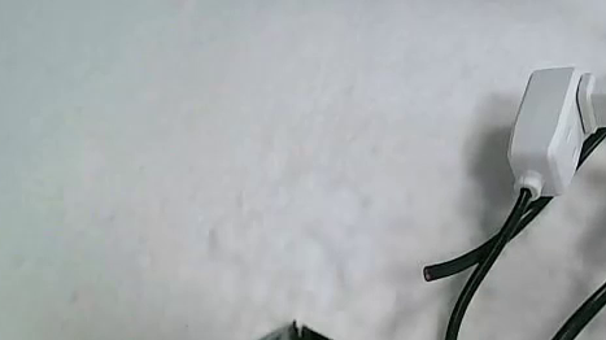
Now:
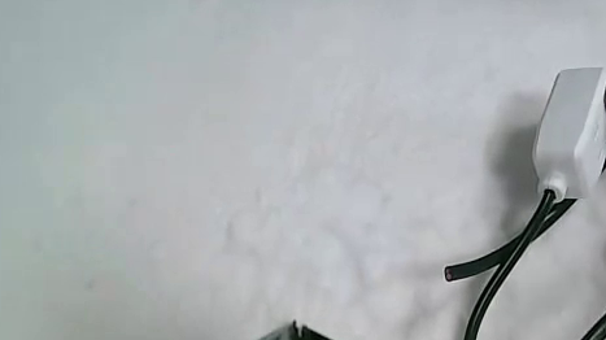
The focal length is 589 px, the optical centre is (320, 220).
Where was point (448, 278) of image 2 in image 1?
[427, 278]
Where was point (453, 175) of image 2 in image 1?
[432, 176]
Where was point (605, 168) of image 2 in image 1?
[580, 165]
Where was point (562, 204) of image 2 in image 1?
[538, 202]
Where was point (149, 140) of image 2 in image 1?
[130, 149]
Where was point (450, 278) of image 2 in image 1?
[430, 278]
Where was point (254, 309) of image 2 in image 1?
[239, 314]
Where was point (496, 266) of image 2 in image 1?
[475, 265]
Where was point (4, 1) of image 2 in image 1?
out of view
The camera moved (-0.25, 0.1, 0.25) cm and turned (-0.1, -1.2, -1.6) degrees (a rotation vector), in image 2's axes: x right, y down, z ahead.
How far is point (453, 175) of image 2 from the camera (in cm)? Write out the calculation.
Same point in image 1: (432, 176)
Lens distortion: small
Without the rotation = (432, 176) rotated by (0.1, 1.2, 1.6) degrees = (446, 178)
Shift in x = 446 − 453 = -7 px, too small to triangulate
Depth by eye ≈ 22.7 cm
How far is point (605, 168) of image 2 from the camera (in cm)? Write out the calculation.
Same point in image 1: (580, 165)
Lens distortion: small
Without the rotation = (580, 165) rotated by (0.1, 1.2, 1.6) degrees = (596, 171)
Shift in x = 596 − 605 = -9 px, too small to triangulate
Depth by eye ≈ 22.2 cm
